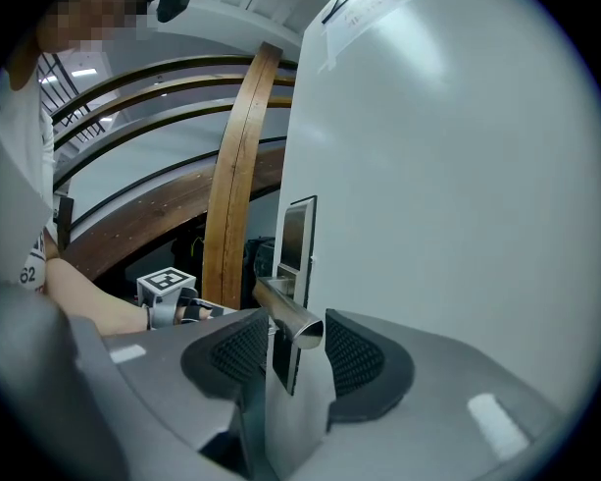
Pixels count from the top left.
Query: depth of the lever handle at (284, 304)
Round it.
Result: I'd say 4 inches.
Query: From where the camera is, is the spot at pixel (413, 220) the more distant one compared to the spot at pixel (364, 293)?
Result: no
Query: The spot at pixel (263, 202) is further than the spot at pixel (336, 170) by how much? Round it.
Result: Close to 56 inches.
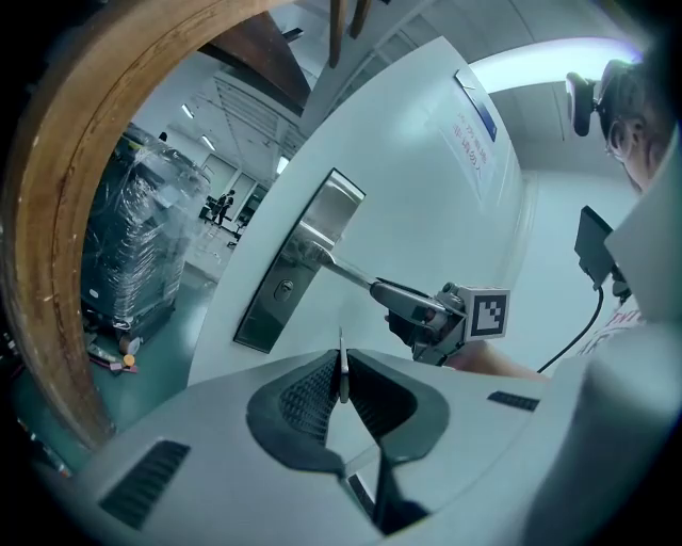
Query: depth of the door at (426, 181)
Round it.
Result: I'd say 12 inches.
Query: From where the camera is, is the keyhole at (283, 286) the more distant one compared to the spot at pixel (418, 343)?
Result: yes
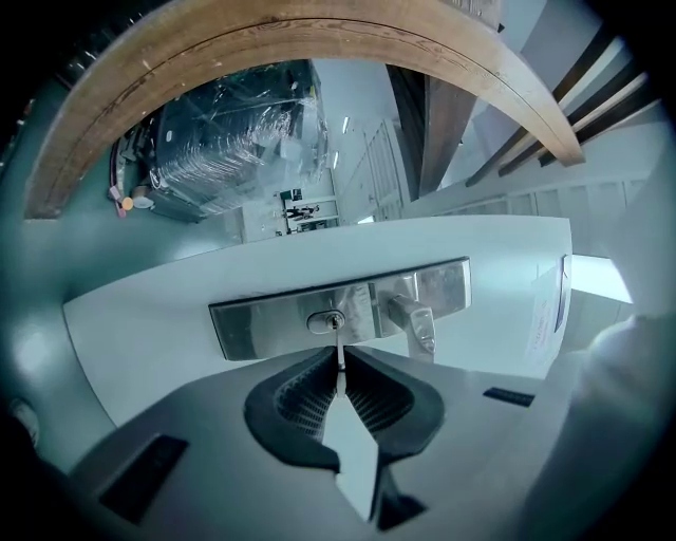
Query: depth of the long brushed-steel plate at (259, 329)
Round it.
Result: I'd say 6 inches.
Query: From where the camera is, is the spot at pixel (413, 186) the more distant one compared to the keyhole at (333, 322)?
Result: yes
